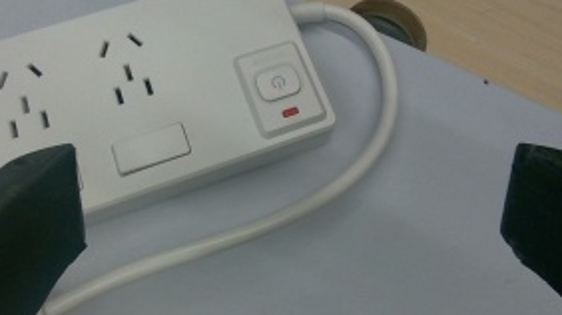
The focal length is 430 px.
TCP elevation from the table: 8 cm.
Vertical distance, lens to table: 19 cm.
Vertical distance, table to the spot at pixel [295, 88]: 3 cm.
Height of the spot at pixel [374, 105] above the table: 0 cm.
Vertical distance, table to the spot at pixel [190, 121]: 2 cm.
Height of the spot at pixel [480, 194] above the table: 0 cm.
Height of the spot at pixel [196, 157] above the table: 2 cm.
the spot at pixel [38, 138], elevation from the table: 2 cm.
